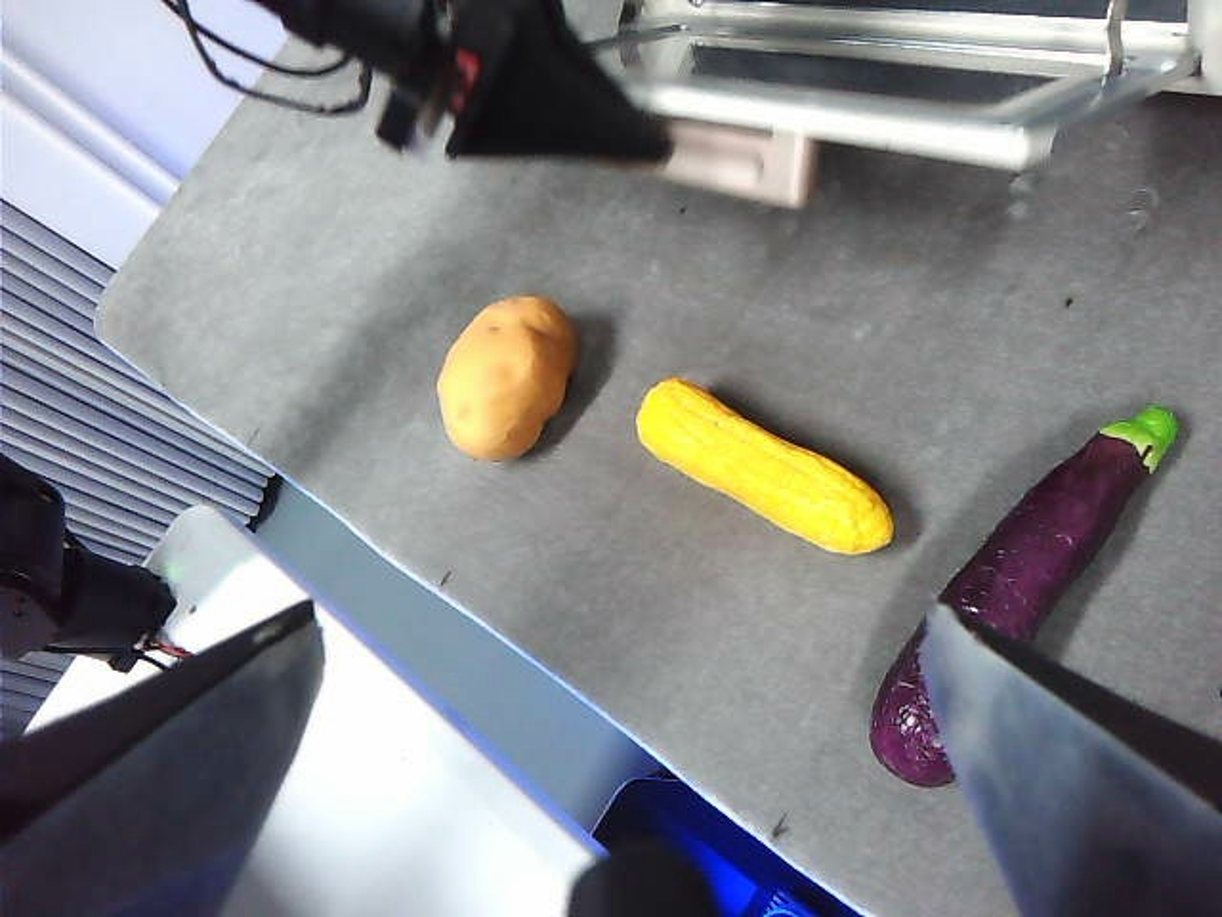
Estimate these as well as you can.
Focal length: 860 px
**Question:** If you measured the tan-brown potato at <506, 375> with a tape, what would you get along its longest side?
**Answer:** About 9.2 centimetres.

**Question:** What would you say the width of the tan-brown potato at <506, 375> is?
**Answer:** Something like 6.5 centimetres.

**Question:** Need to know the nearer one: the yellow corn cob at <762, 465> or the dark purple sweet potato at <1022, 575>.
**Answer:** Closer: the dark purple sweet potato

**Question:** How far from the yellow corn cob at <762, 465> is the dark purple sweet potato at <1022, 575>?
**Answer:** Looks like 10.8 centimetres.

